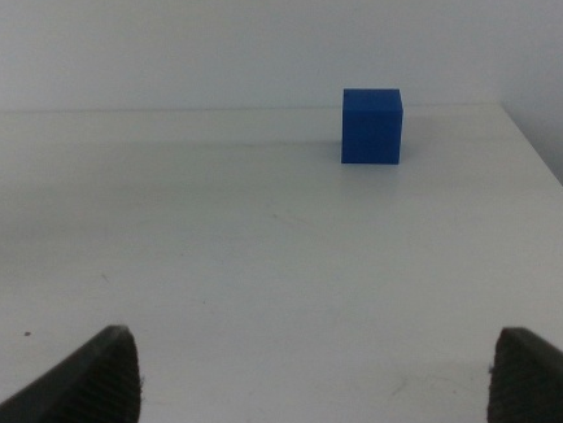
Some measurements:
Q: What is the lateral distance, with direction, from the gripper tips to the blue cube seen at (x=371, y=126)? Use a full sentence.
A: The lateral move that lines the hand up with the blue cube seen at (x=371, y=126) is 0.066 metres to the right.
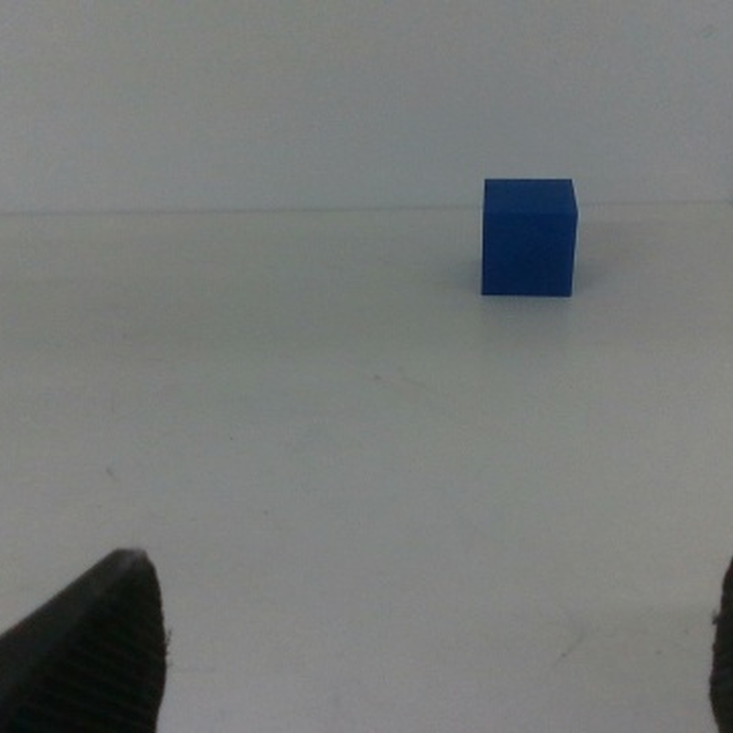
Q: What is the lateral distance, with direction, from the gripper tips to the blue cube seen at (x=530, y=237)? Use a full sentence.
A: The lateral move that lines the hand up with the blue cube seen at (x=530, y=237) is 0.068 metres to the right.
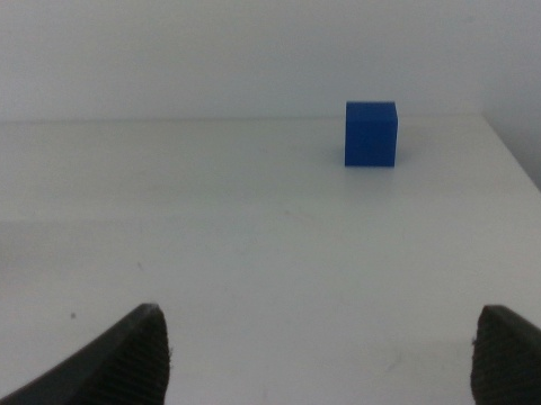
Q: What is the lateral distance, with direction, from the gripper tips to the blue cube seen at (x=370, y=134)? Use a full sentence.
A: The lateral move that lines the hand up with the blue cube seen at (x=370, y=134) is 0.067 metres to the right.
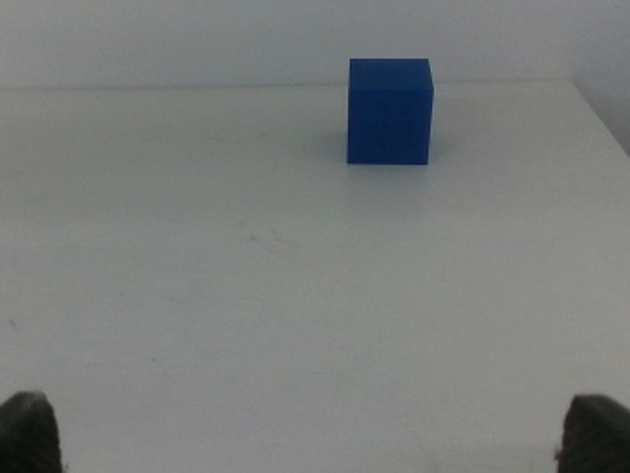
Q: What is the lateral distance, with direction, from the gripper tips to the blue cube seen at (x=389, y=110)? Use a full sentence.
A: The lateral move that lines the hand up with the blue cube seen at (x=389, y=110) is 0.066 metres to the right.
